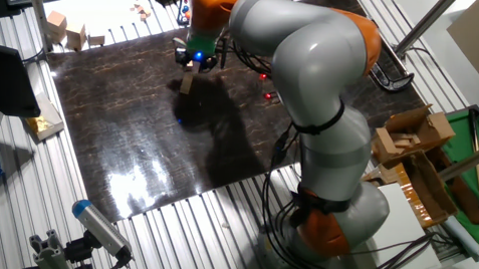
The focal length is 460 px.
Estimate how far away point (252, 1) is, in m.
0.976
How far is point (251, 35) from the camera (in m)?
0.961
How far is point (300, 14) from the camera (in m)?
0.918
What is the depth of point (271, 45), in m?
0.957
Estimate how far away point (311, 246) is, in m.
0.962
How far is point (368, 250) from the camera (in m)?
0.976
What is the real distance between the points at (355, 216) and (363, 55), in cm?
34.4
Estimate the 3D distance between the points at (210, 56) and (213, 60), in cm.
2.3
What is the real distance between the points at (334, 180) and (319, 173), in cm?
3.2
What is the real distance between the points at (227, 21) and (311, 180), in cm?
45.9
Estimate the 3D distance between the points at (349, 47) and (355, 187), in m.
0.296
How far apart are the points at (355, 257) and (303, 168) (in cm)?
22.4
